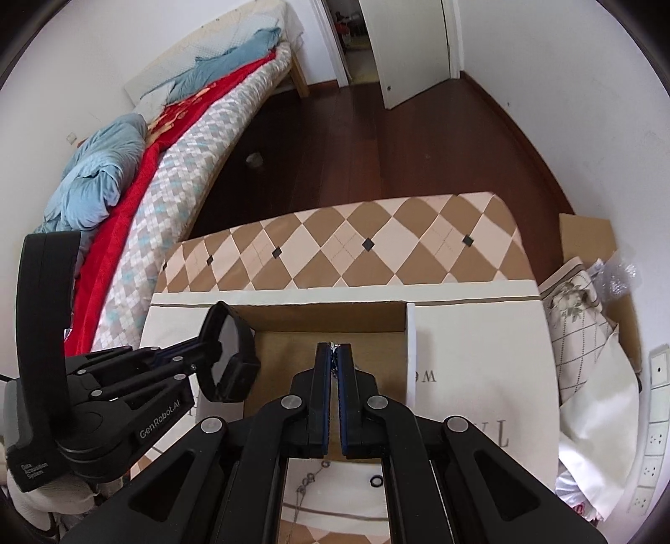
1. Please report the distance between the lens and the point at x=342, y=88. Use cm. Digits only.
153.9
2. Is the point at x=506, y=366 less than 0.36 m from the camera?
yes
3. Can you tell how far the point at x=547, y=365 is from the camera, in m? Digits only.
0.189
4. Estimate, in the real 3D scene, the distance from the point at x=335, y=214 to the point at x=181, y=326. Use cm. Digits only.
27.4
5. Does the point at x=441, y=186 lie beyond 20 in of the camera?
yes
